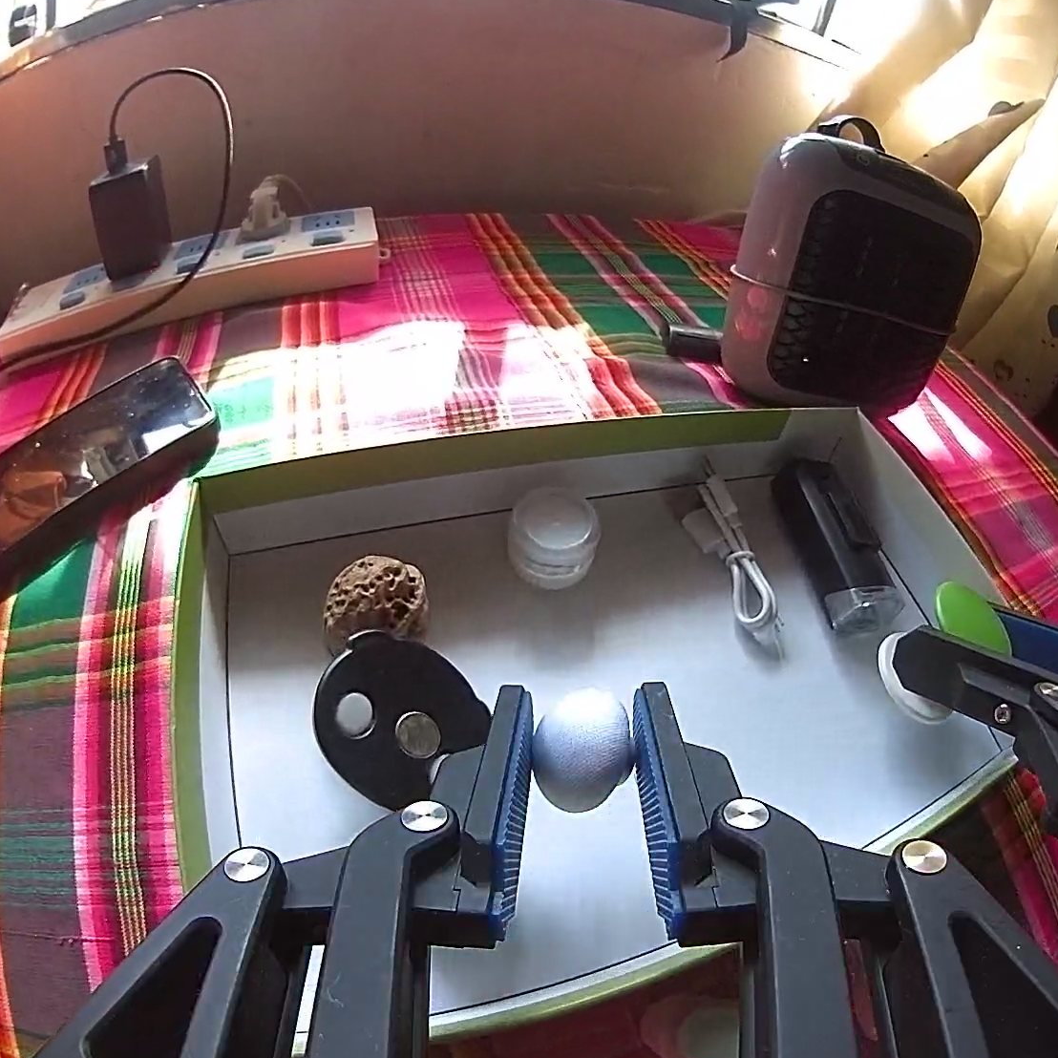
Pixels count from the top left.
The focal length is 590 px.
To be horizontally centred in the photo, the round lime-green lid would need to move left.
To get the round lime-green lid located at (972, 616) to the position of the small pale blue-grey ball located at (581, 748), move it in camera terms 11.2 cm left, 1.8 cm down and 3.7 cm back.
